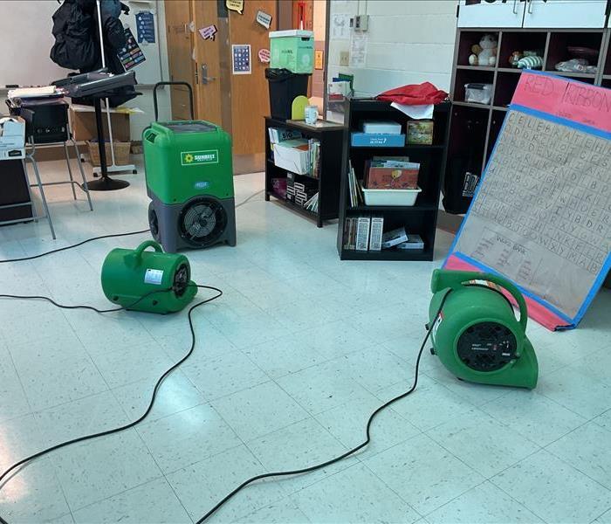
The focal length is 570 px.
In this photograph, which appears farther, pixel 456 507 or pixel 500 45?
pixel 500 45

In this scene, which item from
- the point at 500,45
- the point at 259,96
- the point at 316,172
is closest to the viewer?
the point at 500,45

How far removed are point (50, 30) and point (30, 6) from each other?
0.89ft

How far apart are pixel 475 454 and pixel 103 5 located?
5108 millimetres

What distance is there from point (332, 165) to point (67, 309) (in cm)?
222

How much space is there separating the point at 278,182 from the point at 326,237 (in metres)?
1.07

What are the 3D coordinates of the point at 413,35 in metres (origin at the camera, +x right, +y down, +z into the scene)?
(0.83, -1.74, 4.35)

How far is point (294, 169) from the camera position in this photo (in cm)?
457

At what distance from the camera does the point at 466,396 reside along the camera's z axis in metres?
2.37

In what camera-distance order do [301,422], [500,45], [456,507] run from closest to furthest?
[456,507]
[301,422]
[500,45]

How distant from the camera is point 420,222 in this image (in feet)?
13.0

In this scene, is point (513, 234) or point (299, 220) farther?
point (299, 220)

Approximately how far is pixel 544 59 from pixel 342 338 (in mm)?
2150

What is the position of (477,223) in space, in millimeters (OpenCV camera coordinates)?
(1090, -247, 3596)

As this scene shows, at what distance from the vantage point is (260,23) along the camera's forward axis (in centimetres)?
630

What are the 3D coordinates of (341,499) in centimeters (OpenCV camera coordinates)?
(12, 77, 182)

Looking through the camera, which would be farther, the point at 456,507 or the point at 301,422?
the point at 301,422

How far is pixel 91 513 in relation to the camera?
1.75 meters

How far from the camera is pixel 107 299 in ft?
10.0

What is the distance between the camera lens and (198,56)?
20.3 ft

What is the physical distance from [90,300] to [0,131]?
158cm

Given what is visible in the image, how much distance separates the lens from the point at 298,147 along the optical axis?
14.9 ft

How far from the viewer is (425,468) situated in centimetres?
196
